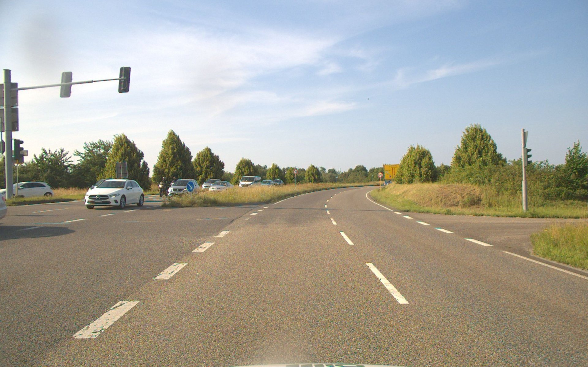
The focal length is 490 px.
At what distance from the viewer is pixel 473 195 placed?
3017 centimetres

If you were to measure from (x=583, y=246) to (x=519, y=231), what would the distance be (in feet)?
18.7

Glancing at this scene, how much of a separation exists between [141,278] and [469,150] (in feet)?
136

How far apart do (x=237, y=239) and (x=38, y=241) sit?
4.85 m

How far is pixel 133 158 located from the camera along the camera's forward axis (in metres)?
66.1

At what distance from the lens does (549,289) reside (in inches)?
291

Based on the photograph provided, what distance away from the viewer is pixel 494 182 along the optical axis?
1201 inches

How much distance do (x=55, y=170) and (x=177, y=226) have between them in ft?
216

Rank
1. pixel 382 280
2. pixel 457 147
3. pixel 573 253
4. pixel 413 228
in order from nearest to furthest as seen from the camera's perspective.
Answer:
pixel 382 280 → pixel 573 253 → pixel 413 228 → pixel 457 147

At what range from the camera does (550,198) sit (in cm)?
2850

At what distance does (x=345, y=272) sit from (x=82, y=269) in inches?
175

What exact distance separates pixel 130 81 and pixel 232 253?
67.0 ft

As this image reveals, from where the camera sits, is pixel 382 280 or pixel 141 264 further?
pixel 141 264

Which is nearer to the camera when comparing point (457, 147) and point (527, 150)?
point (527, 150)

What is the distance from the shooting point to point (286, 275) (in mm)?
8047

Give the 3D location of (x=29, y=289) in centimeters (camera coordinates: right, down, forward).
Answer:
(-370, 143, 680)

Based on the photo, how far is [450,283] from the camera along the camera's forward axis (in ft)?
25.4

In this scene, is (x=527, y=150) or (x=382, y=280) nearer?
(x=382, y=280)

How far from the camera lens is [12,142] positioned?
28.4 meters

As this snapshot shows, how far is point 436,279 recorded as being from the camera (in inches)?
314

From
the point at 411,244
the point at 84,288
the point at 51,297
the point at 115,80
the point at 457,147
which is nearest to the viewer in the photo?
the point at 51,297

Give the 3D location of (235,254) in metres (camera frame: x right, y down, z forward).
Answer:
(-1.33, 1.48, 10.39)

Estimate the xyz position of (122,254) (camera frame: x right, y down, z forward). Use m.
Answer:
(-3.60, 1.44, 10.10)
